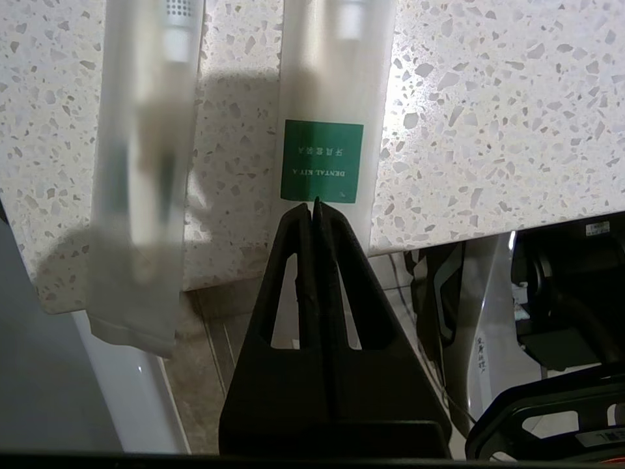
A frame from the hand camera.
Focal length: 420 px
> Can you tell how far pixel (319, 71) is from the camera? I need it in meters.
0.141 m
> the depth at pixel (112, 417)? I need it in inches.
18.8 in
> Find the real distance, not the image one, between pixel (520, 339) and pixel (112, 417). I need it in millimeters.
784 mm
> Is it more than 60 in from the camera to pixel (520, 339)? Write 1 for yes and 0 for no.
0
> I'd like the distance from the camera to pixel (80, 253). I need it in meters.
0.170 m
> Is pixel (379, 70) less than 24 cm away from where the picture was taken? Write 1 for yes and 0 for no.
1
